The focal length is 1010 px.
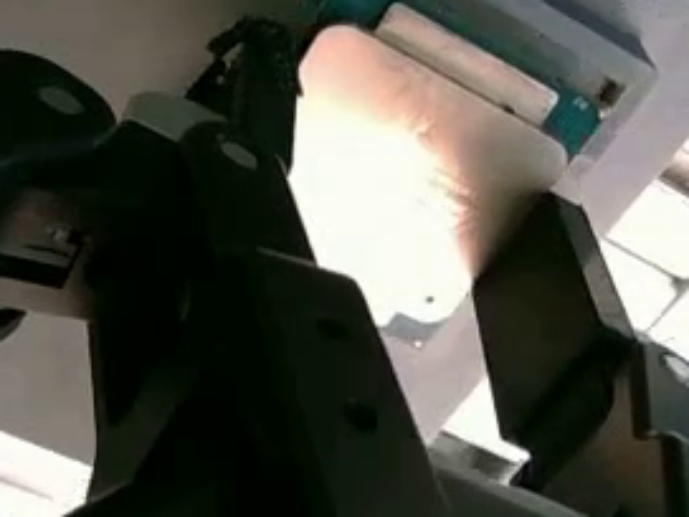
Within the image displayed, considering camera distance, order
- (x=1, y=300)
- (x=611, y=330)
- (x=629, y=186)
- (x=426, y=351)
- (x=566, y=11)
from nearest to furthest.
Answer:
(x=1, y=300)
(x=611, y=330)
(x=566, y=11)
(x=629, y=186)
(x=426, y=351)

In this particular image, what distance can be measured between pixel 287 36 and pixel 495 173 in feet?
0.121

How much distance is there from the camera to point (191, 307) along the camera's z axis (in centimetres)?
9.7

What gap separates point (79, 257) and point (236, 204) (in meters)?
0.018

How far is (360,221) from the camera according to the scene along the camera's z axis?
0.506ft

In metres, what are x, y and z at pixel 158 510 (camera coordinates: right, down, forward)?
(-0.014, 0.018, 0.074)

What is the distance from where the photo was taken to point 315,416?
0.078 m

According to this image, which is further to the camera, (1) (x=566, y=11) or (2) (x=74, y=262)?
(1) (x=566, y=11)

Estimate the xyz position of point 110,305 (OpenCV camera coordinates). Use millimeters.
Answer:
(-25, 5, 109)

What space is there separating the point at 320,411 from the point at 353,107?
0.240ft

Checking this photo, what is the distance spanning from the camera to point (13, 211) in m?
0.101

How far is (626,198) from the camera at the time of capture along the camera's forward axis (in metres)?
0.177

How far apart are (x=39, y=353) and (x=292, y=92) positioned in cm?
9.6

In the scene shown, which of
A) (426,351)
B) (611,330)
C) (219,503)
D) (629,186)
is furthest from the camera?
(426,351)

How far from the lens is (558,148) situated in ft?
0.488

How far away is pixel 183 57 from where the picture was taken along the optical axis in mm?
164

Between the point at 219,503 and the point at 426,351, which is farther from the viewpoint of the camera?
the point at 426,351

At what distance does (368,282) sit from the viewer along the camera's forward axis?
16.1cm

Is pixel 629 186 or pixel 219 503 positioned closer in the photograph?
pixel 219 503

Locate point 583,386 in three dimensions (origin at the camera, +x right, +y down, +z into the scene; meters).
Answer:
(0.030, 0.016, 0.129)

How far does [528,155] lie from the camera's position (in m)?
0.149

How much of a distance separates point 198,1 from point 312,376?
94mm

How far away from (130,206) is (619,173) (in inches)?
3.86
